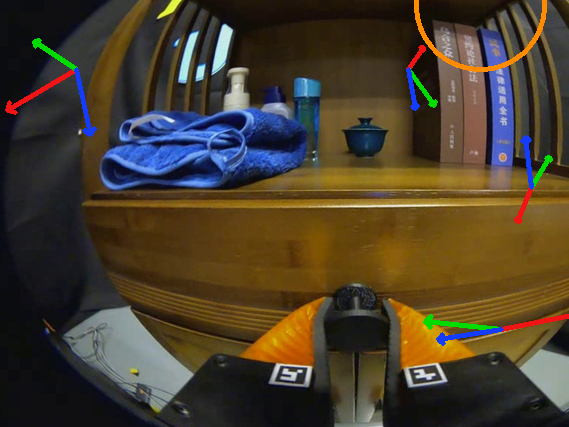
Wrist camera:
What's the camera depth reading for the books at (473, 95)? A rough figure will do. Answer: about 8 inches
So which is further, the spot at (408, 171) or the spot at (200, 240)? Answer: the spot at (408, 171)
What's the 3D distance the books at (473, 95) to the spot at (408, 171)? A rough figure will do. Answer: about 8 inches
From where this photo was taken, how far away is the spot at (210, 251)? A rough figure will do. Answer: about 6 inches
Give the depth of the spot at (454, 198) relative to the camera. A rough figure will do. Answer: about 4 inches
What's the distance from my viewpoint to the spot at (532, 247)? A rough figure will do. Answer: about 4 inches
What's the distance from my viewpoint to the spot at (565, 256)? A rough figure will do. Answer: about 3 inches
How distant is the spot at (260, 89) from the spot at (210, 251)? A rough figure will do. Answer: about 17 inches
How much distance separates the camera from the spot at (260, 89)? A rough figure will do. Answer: about 17 inches
